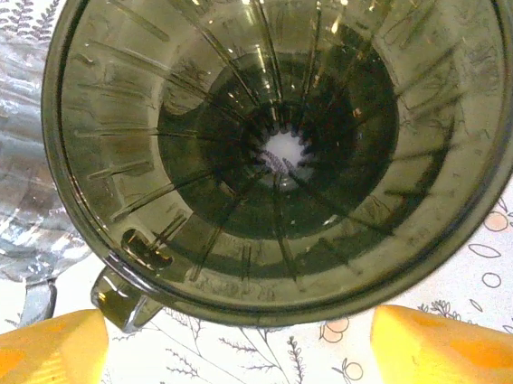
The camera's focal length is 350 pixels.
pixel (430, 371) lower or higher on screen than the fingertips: Lower.
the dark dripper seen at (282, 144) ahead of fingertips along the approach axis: 0.080 metres.
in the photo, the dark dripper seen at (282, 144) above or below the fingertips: Above.
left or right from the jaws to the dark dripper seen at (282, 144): Right.
